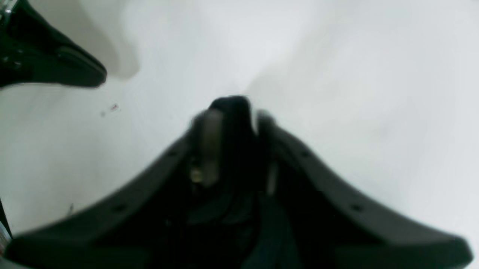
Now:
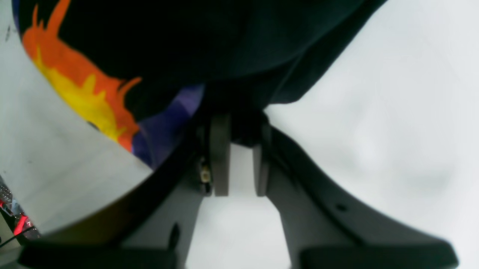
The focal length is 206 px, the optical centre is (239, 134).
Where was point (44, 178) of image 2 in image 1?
out of view
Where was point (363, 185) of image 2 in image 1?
out of view
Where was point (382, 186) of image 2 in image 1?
out of view
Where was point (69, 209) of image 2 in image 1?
out of view
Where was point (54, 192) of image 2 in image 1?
out of view
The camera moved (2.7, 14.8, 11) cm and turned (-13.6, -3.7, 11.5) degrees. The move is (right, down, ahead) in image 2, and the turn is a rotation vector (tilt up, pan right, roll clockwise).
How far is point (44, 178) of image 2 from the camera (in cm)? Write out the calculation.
Match in image 1: out of view, so can't triangulate
Estimated depth ≈ 16.9 cm
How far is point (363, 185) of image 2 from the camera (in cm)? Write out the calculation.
Match in image 1: out of view, so can't triangulate
Estimated depth ≈ 13.5 cm
